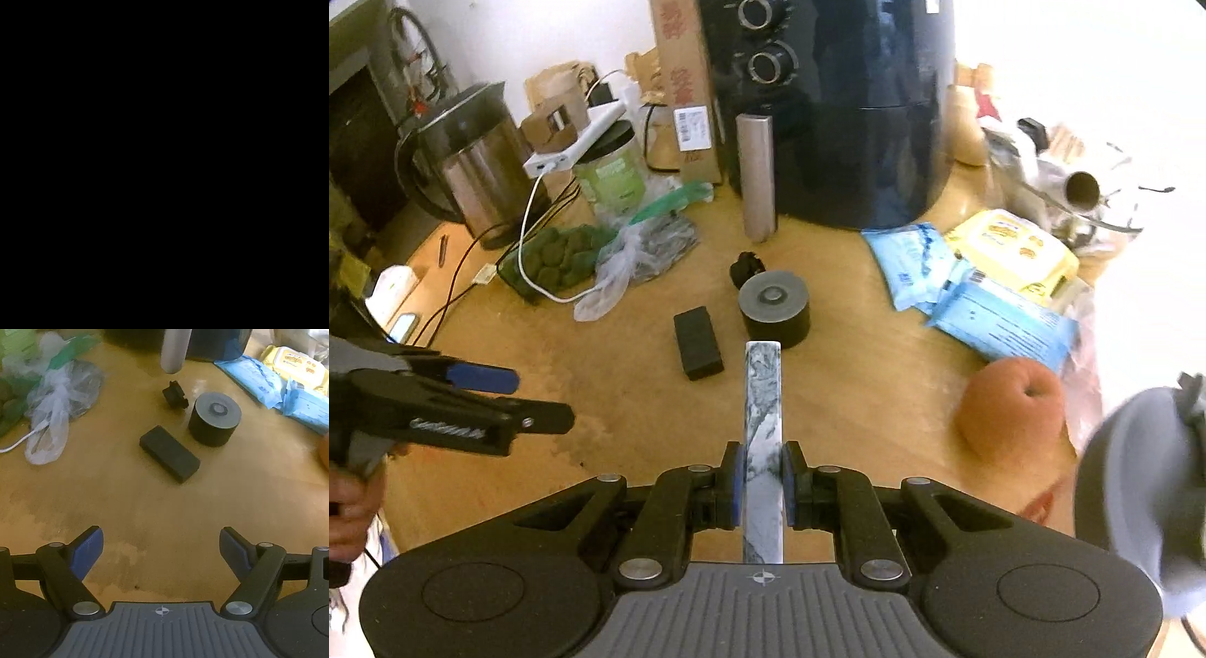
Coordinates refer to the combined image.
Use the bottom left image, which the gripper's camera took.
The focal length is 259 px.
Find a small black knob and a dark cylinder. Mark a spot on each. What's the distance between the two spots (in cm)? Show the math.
Small black knob: pixel (175, 394), depth ≈ 30.9 cm
Dark cylinder: pixel (214, 419), depth ≈ 28.4 cm
Gap across the image ≈ 5.6 cm
Depth gap = 30.9 - 28.4 = 2.5 cm
Distance = sqrt(gap across the image^2 + depth gap^2) = sqrt(5.6^2 + 2.5^2) = 6.1 cm
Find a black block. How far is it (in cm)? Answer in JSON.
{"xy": [169, 453], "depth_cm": 27.4}
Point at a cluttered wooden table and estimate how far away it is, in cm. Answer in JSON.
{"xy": [129, 491], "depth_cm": 26.6}
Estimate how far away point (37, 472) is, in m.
0.26
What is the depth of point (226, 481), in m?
0.29
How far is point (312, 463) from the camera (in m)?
0.33
